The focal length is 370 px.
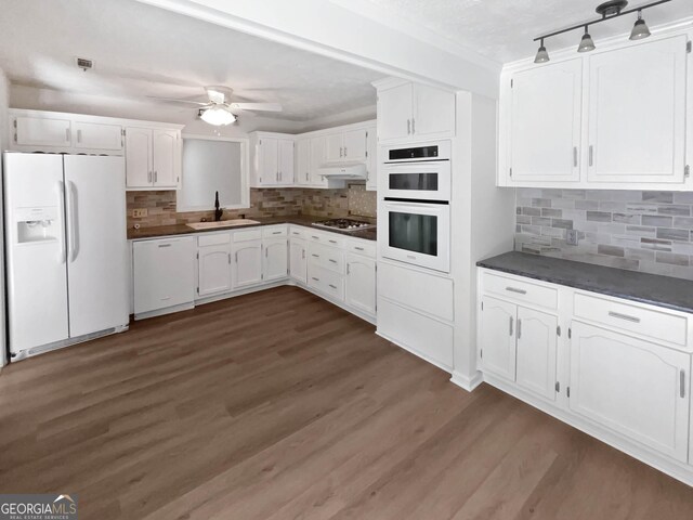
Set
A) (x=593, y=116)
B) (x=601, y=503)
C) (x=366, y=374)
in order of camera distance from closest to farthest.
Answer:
(x=601, y=503) → (x=593, y=116) → (x=366, y=374)

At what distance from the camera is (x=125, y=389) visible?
285 centimetres

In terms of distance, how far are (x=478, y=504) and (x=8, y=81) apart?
5216mm

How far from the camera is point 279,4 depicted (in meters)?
1.58

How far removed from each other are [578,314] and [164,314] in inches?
165

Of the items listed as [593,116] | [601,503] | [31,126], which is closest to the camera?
[601,503]

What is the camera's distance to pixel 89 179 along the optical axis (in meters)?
3.49

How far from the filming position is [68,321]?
3.50 m

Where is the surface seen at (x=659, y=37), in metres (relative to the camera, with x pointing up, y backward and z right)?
(1.26, -2.11, 1.77)

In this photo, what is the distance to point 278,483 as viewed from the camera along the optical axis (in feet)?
6.44

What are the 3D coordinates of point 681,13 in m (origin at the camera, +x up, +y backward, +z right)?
(1.30, -1.98, 1.77)

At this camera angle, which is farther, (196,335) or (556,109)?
(196,335)

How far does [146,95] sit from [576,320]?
4362 mm

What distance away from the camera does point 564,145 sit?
2547 millimetres

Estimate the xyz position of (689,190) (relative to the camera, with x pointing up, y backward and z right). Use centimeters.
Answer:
(39, -209, 192)

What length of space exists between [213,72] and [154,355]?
102 inches

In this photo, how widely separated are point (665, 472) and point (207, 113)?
4274 mm

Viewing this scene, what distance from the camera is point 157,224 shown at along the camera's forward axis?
16.0 feet

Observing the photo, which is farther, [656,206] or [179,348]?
[179,348]

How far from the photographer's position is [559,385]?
7.98 feet

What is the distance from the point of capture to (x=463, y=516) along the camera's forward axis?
177cm

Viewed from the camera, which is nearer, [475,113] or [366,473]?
[366,473]

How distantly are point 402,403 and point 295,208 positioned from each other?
4.27 metres
